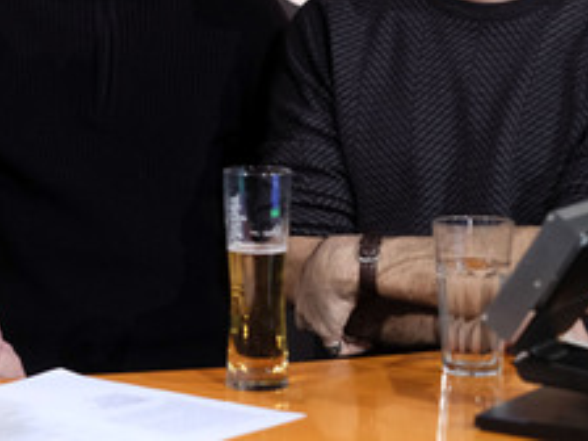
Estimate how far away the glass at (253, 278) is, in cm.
160.0
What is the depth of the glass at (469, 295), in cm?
165.0
